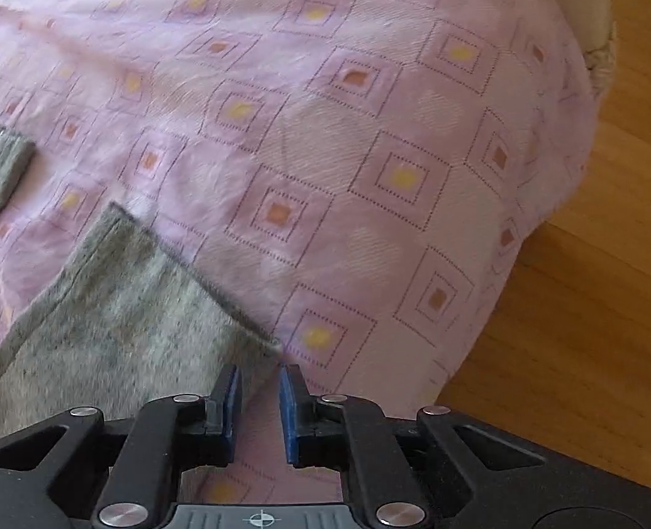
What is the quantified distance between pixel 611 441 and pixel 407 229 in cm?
71.5

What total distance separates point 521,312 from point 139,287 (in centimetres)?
69.7

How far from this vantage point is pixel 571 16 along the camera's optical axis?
12.24 inches

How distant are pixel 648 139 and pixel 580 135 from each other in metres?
0.690

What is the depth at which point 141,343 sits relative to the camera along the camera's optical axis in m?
0.207

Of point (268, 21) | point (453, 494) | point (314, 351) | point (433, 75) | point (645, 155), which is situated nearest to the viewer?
point (453, 494)

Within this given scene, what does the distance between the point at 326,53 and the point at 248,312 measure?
143 mm

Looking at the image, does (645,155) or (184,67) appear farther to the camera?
(645,155)

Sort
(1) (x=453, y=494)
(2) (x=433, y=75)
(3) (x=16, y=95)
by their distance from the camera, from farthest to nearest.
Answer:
1. (3) (x=16, y=95)
2. (2) (x=433, y=75)
3. (1) (x=453, y=494)

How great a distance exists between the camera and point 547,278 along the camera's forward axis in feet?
2.516

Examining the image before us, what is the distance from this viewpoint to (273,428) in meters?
0.191

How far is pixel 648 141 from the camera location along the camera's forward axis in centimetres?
80.7

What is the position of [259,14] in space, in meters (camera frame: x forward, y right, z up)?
(0.256, -0.036, 0.153)

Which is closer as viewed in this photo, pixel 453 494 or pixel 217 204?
pixel 453 494

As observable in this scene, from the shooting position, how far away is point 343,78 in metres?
0.227

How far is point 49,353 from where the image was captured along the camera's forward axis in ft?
0.695

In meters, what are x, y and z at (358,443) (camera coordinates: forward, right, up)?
(0.079, 0.007, -0.032)

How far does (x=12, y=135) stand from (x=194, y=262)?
7.91 inches

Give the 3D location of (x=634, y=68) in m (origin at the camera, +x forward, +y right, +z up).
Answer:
(0.866, 0.758, 0.457)

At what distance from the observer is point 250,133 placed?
0.223 meters

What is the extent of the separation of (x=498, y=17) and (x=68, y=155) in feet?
0.933

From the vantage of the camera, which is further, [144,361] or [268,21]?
[268,21]

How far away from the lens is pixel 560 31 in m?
0.286
